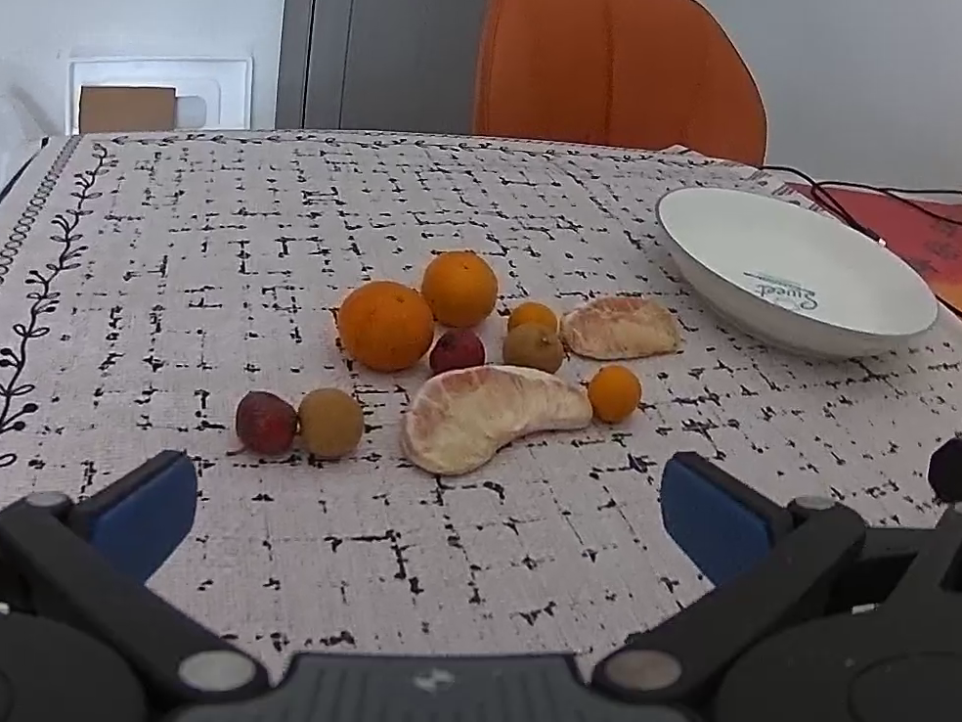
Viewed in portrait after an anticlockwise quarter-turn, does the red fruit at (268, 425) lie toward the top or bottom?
Bottom.
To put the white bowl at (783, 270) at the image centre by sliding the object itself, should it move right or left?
Left.
